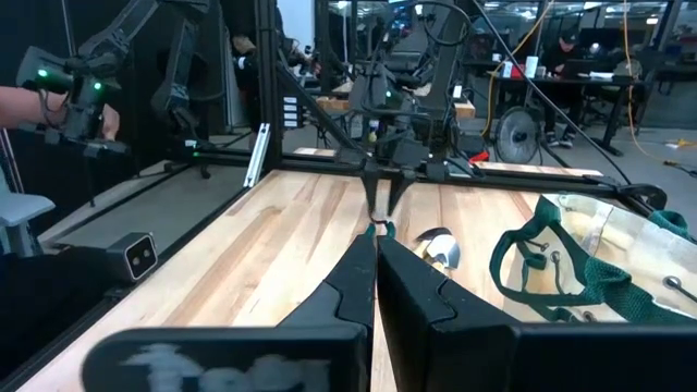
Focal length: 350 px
* **measured depth of the spot at pixel <158, 310>:** 389 mm.
* **the spot at pixel <591, 90> depth (from camera):** 3613 mm.
* **camera range to the spot at pixel <310, 352>:** 34 mm.
